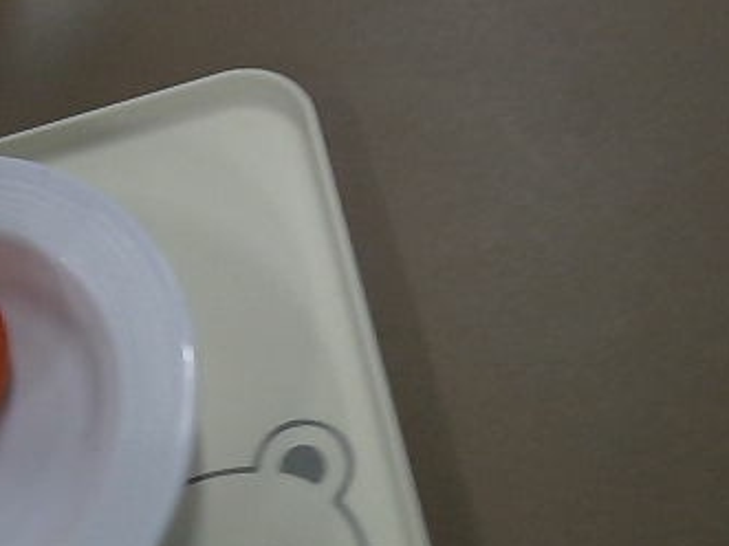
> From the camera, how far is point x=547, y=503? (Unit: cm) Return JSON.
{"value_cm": 35.1}
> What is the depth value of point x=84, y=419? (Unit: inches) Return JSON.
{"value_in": 15.0}
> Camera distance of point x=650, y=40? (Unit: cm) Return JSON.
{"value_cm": 42.7}
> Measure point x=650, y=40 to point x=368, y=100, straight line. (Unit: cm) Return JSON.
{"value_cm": 11.6}
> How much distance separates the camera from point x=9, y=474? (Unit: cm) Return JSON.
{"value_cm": 37.6}
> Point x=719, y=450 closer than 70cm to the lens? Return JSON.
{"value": true}
